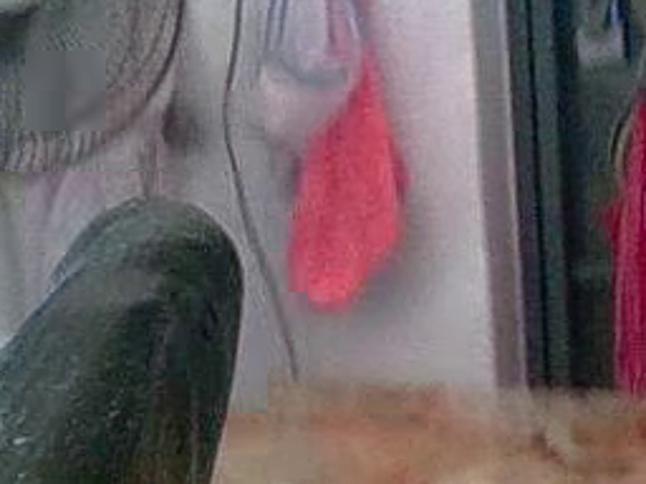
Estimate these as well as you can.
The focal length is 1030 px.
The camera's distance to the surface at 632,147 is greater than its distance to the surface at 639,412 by 17.8 cm.
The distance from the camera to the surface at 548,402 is 86.2 cm.
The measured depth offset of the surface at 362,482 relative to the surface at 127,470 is 65.5 cm.
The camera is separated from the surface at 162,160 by 120.1 cm.
